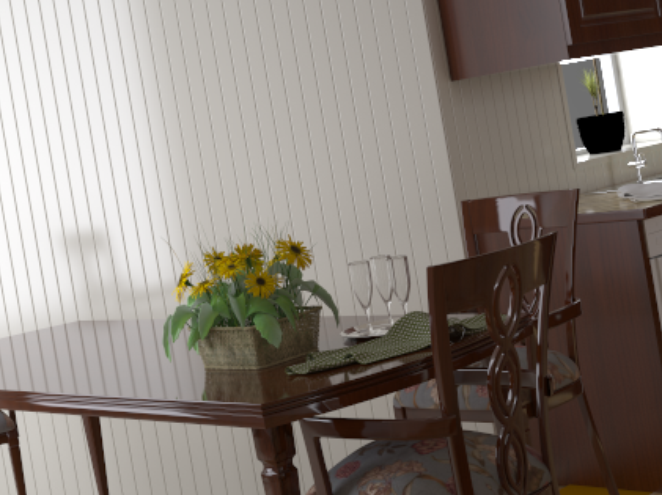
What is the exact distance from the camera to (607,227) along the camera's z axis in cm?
406

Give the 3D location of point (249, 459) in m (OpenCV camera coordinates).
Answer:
(-0.27, 0.69, 4.60)

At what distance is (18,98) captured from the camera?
462 cm

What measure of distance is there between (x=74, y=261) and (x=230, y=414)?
2395 millimetres

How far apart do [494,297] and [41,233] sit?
2618mm

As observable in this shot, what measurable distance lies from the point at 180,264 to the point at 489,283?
235cm

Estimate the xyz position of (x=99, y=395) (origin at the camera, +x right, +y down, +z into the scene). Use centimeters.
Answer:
(-44, 28, 262)

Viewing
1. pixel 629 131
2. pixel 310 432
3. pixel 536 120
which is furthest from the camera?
pixel 629 131

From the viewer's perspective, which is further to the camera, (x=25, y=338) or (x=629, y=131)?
(x=629, y=131)

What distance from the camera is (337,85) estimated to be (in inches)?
173

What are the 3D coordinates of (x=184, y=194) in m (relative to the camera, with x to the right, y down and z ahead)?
(-0.48, -0.17, 4.53)

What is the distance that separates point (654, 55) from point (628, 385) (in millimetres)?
1696

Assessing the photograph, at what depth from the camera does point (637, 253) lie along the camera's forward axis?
4013 mm

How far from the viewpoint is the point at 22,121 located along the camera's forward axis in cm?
462

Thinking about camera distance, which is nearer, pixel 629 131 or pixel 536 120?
pixel 536 120

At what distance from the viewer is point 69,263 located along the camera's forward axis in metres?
4.65

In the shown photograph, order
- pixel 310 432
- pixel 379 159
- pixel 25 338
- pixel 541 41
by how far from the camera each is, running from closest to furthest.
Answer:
pixel 310 432, pixel 25 338, pixel 541 41, pixel 379 159

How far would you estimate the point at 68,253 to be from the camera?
183 inches

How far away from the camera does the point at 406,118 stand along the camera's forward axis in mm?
4354

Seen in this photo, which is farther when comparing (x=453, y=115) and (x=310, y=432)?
(x=453, y=115)

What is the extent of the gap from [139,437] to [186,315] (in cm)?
210

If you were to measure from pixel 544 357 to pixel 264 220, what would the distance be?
208cm

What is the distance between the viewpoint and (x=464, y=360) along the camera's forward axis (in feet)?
8.47
